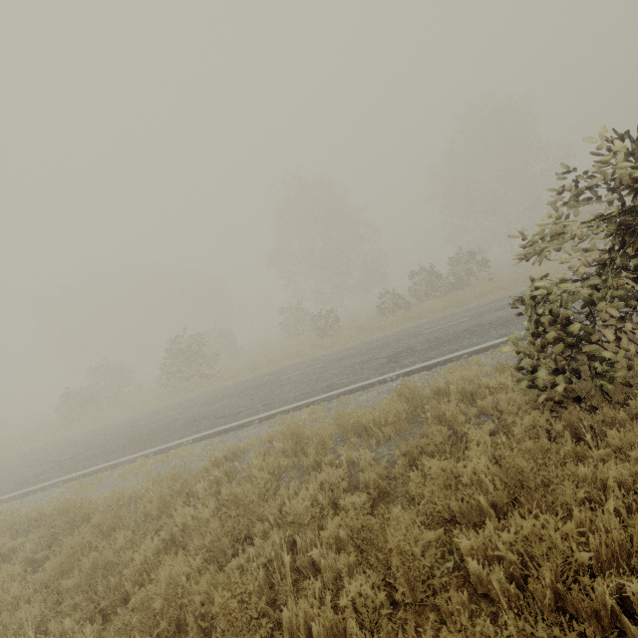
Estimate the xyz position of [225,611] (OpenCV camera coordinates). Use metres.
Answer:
(-0.81, 2.56, 2.79)

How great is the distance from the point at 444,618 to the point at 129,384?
28.6 metres

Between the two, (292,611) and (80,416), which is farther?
(80,416)

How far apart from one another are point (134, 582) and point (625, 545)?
506 cm

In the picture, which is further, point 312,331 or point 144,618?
point 312,331

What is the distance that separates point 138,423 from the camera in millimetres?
12875

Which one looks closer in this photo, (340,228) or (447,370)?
(447,370)

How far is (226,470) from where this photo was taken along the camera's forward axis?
229 inches

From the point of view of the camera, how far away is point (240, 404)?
10.5 m

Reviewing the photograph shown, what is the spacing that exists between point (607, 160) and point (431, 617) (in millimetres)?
5089

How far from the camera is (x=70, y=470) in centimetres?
959

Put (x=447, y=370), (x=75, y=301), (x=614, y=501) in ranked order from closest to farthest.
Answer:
(x=614, y=501), (x=447, y=370), (x=75, y=301)

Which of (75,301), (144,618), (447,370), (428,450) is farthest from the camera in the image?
(75,301)

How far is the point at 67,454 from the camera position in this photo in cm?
1154

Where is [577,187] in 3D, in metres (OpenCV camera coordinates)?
(3.79, -1.92, 4.67)

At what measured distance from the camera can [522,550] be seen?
262cm

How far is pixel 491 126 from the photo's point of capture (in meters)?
32.9

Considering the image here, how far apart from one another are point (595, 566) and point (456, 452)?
1.91m

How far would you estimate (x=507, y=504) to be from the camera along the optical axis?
11.5ft

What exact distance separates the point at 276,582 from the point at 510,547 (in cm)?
233

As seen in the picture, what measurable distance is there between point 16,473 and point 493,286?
916 inches
